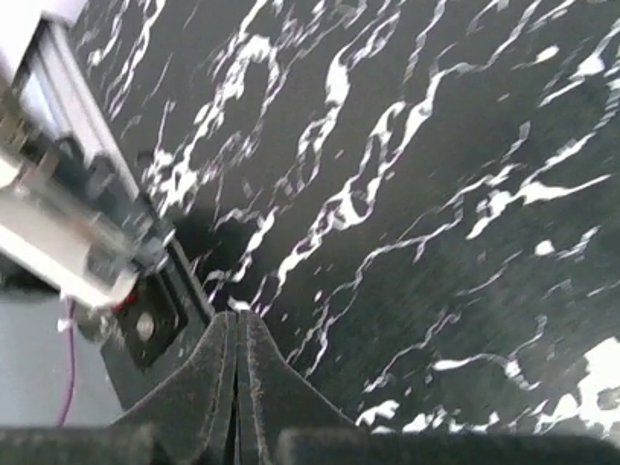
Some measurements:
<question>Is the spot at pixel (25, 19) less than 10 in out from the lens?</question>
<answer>No.</answer>
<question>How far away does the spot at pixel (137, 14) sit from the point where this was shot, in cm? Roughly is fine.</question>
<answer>52</answer>
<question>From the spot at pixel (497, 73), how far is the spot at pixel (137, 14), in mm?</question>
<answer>345</answer>
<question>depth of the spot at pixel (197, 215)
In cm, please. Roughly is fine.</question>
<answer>44</answer>
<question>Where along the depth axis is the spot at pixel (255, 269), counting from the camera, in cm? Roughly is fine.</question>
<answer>40</answer>
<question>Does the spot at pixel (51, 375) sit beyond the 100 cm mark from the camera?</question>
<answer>No.</answer>
